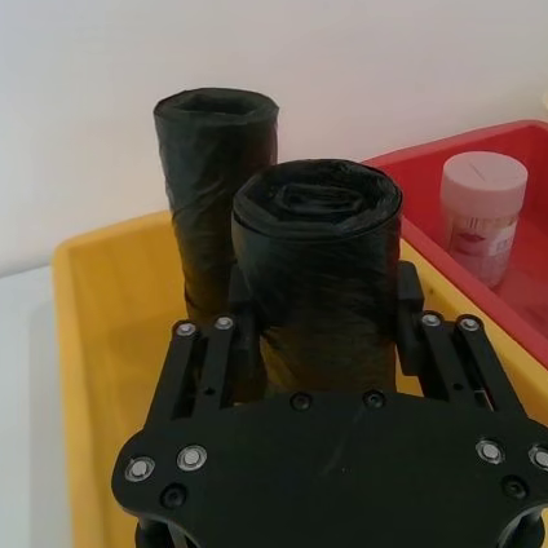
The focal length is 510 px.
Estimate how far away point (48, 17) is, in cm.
30.4
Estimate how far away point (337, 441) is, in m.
0.104
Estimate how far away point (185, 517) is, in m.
0.091
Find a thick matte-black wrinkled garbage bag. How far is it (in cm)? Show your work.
Position in the image: (314, 221)
Opposite edges: (243, 275), (397, 275)
Span in the image = 397 − 243 = 154 px
Actual span ≈ 4.8 cm
Depth = focal length × actual span / span in the image = 510 × 4.8 / 154 = 15.9 cm
